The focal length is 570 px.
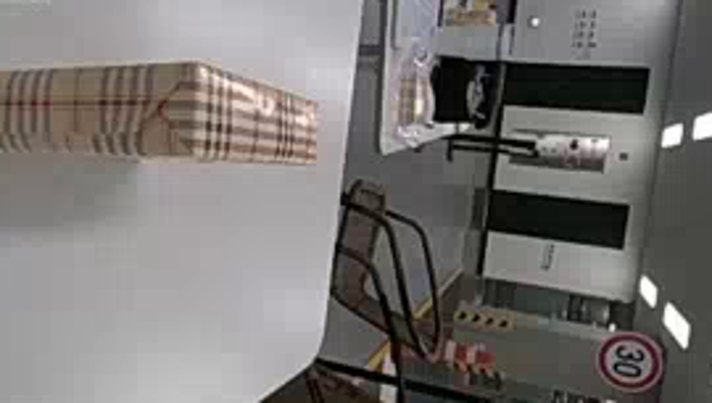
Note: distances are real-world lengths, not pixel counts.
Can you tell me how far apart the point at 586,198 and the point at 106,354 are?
10698 millimetres

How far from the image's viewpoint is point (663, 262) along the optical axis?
8.133m

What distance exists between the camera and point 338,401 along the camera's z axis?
5.072 ft

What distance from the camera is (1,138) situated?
0.683 ft

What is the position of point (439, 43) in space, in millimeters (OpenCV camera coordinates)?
(210, -408, 1488)

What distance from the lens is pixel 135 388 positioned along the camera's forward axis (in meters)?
0.346

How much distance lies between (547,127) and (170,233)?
10.669 meters

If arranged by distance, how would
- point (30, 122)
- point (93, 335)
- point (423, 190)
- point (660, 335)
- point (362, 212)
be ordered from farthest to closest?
point (660, 335), point (423, 190), point (362, 212), point (93, 335), point (30, 122)

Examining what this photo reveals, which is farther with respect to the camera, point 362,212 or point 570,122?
point 570,122

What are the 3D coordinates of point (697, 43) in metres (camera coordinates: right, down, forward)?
(4.624, -2.154, 7.999)

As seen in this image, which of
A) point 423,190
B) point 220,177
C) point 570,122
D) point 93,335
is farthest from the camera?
point 570,122

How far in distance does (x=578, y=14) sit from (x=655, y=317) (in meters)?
5.180

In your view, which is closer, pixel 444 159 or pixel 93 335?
pixel 93 335

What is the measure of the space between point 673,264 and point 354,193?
7039mm

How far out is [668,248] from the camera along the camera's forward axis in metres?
8.019

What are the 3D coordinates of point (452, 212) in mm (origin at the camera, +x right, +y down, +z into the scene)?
(1264, 142, 7724)

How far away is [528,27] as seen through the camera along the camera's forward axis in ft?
33.814

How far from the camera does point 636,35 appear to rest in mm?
9691

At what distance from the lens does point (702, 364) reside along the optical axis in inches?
226.21

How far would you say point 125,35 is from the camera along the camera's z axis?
0.938 ft

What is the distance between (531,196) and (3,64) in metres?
10.814

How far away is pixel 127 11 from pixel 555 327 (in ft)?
27.044

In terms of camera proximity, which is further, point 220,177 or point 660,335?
point 660,335
